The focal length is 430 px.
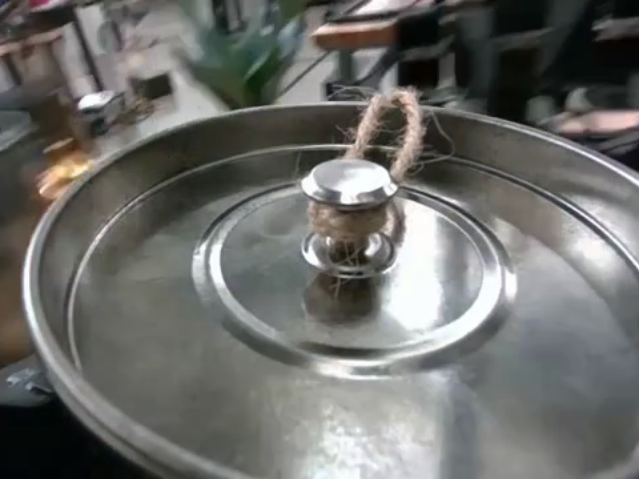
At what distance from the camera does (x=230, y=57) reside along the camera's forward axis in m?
0.426

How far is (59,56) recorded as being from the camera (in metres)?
3.227

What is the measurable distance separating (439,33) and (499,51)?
0.052 m

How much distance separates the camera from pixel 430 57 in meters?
0.368

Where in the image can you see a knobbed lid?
[350, 188]

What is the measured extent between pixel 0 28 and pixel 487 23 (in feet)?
12.298

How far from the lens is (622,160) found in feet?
1.621

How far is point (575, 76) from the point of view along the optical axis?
0.334 metres

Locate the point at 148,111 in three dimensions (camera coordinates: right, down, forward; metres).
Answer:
(-1.556, -1.166, 3.812)

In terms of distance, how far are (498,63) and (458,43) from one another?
3.6 cm

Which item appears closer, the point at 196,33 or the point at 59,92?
the point at 196,33

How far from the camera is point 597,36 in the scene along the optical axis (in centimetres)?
32.1

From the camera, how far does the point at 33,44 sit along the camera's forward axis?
118.33 inches

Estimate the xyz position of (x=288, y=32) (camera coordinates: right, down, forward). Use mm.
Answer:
(-33, -213, 442)

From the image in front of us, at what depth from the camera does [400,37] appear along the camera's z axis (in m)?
0.365

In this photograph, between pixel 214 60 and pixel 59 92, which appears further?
pixel 59 92

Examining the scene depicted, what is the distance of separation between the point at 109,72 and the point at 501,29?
451.4cm

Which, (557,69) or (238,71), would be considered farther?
(238,71)
